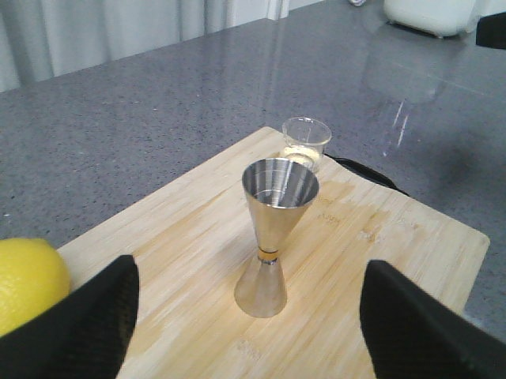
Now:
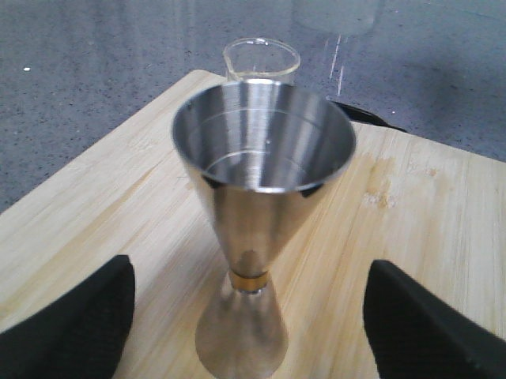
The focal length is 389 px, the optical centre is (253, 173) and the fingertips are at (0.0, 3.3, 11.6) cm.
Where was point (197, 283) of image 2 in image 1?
[240, 261]
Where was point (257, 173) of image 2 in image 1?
[277, 200]
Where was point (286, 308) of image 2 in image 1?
[289, 286]
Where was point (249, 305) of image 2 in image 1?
[265, 269]
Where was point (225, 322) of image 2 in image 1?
[251, 278]
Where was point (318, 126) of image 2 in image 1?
[305, 181]
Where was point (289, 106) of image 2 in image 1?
[295, 171]
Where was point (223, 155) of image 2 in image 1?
[262, 190]
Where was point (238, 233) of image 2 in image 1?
[264, 227]
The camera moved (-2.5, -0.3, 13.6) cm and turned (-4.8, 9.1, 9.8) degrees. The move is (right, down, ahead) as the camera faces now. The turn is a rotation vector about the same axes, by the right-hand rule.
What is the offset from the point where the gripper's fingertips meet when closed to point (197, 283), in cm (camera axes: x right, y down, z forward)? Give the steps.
Match in image 1: (240, 261)
Lens distortion: small
With the camera's turn undone = (240, 261) rotated by (4.8, -9.1, -9.8) degrees = (191, 235)
Disparity in y = 235 - 283 = -48 px
Pixels from centre = 235 - 173 = 62 px
Depth = (focal length * move down - pixels from centre * move ahead) / disparity = (389 * (-0.3) - 62 * 13.6) / (-48) = (-116.7 - 843.2) / (-48) = -959.9 / (-48) = 20.0 cm
Right of the camera = (x - centre x) * depth / focal length = (197 - 253) * 20.0 / 389 = -2.9 cm
Down from the camera = (y - centre y) * depth / focal length = (283 - 173) * 20.0 / 389 = 5.7 cm
From the fingertips = (right, down, depth) - fingertips = (-2.9, 5.7, 20.0) - (0.0, 3.3, 11.6) = (-2.9, 2.4, 8.4) cm
Would closing now pinch that exact spot? no
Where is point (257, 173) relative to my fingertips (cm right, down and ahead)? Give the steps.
Match in image 1: (277, 200)
Lens distortion: small
With the camera's turn undone = (277, 200) rotated by (4.8, -9.1, -9.8) degrees = (217, 168)
Disparity in x = 217 - 257 = -40 px
Pixels from centre = 217 - 253 = -36 px
Depth = (focal length * move right - pixels from centre * move ahead) / disparity = (389 * (-2.5) - (-36) * 13.6) / (-40) = (-972.5 - (-489.6)) / (-40) = -482.9 / (-40) = 12.1 cm
Right of the camera = (x - centre x) * depth / focal length = (257 - 253) * 12.1 / 389 = 0.1 cm
Down from the camera = (y - centre y) * depth / focal length = (173 - 173) * 12.1 / 389 = 0.0 cm
From the fingertips = (right, down, depth) - fingertips = (0.1, 0.0, 12.1) - (0.0, 3.3, 11.6) = (0.1, -3.3, 0.5) cm
Would closing now pinch that exact spot? no
